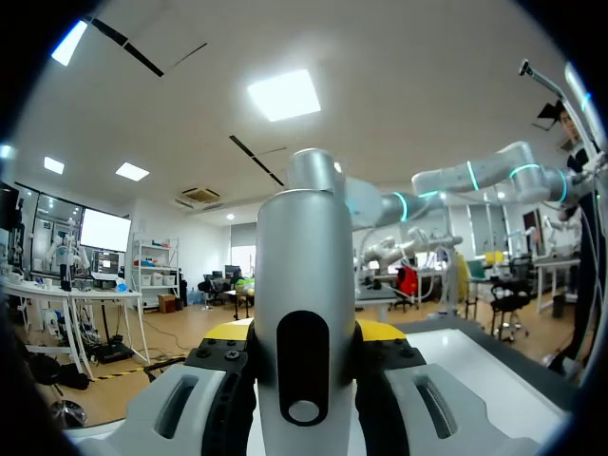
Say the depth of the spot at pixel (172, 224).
Estimated at 430 cm.

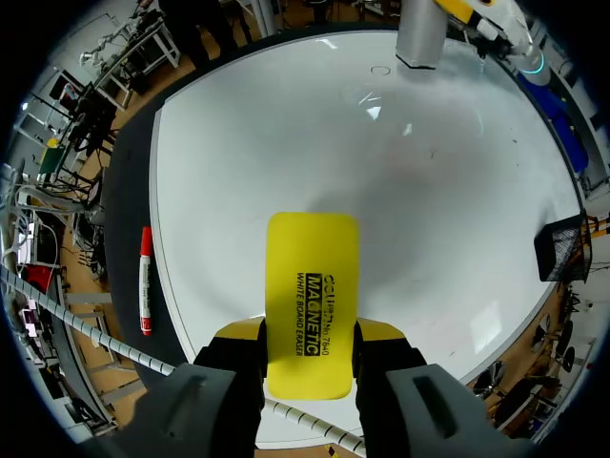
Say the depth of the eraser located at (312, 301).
Estimated at 9 cm.

